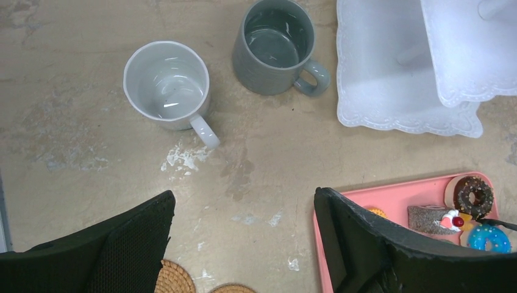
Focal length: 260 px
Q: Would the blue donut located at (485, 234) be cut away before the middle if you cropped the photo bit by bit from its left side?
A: no
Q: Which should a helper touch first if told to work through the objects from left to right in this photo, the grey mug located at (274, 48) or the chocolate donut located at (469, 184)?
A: the grey mug
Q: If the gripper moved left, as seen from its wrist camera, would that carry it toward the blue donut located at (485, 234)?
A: no
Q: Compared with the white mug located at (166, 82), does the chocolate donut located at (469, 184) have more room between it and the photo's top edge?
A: yes
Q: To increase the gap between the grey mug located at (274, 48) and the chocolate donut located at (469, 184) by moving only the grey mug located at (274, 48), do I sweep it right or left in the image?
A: left
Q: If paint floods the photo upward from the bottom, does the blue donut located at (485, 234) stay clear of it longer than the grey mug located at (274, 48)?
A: no
